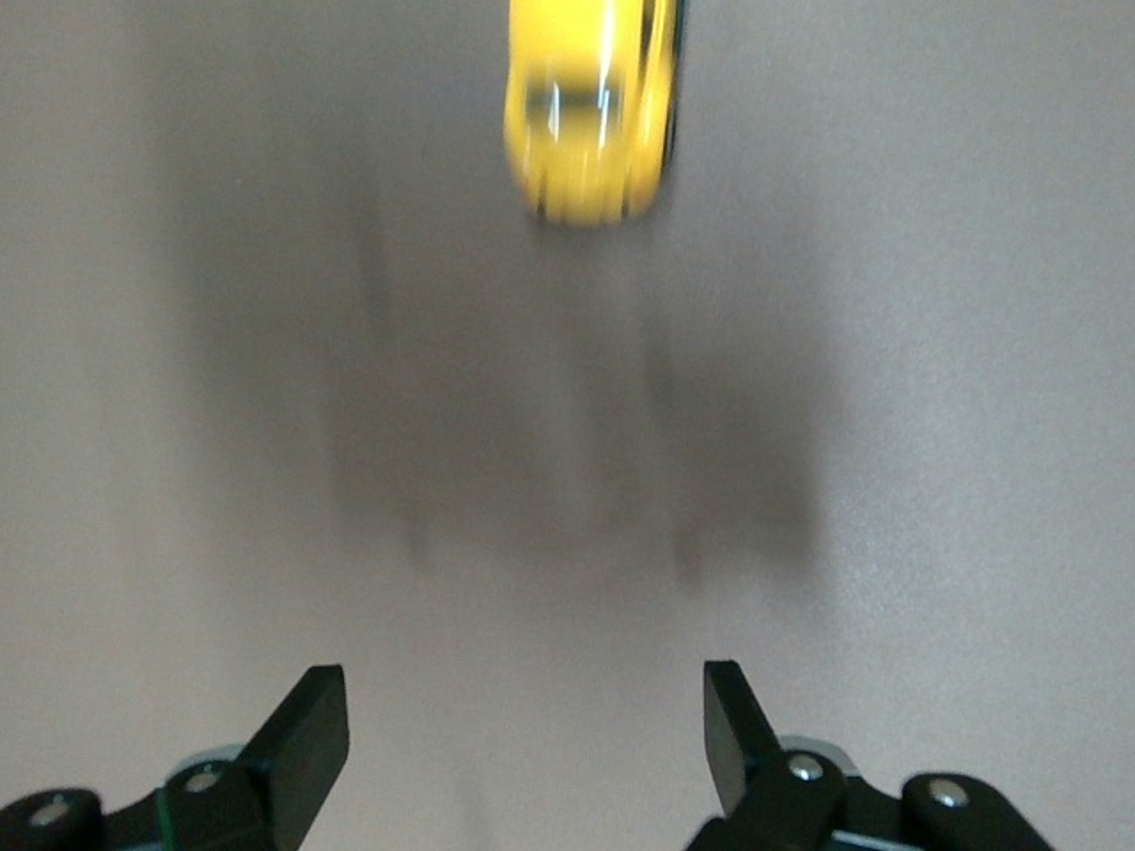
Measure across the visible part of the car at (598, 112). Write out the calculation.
Real size: about 4.5 cm
Endpoints: (504, 108), (669, 115)
Size in pixels = sqrt((669 - 504)^2 + (115 - 108)^2) = 165 px
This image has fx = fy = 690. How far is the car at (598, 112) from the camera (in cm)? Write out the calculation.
Depth = focal length * real size / size in pixels = 690 * 4.5 / 165 = 18.8 cm
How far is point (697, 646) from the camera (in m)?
0.195
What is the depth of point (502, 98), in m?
0.201
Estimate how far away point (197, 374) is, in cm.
23.5
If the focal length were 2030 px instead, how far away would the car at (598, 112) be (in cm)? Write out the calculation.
Depth = focal length * real size / size in pixels = 2030 * 4.5 / 165 = 55.4 cm
